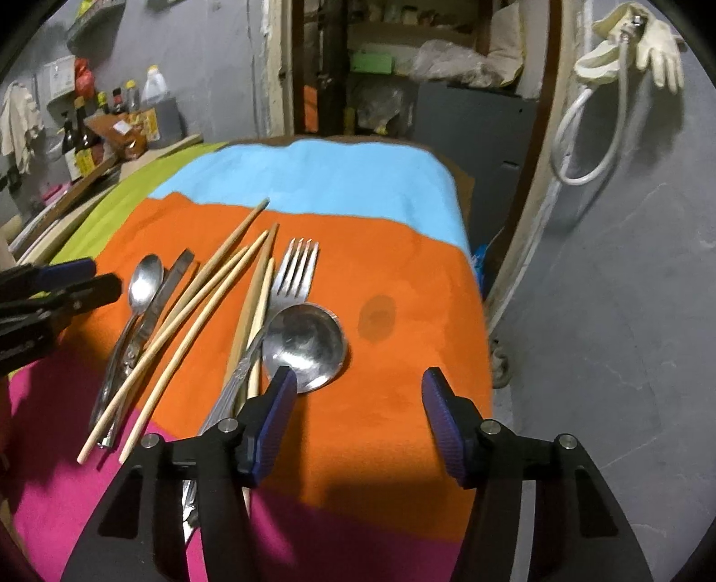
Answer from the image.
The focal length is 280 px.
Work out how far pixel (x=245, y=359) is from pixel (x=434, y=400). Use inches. 3.5 inches
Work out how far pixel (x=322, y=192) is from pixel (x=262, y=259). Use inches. 3.9 inches
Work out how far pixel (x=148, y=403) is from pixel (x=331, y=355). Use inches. 4.0 inches
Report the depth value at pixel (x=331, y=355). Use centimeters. 12.9 centimeters
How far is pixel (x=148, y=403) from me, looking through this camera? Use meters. 0.103 meters
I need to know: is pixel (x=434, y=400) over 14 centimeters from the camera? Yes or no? No
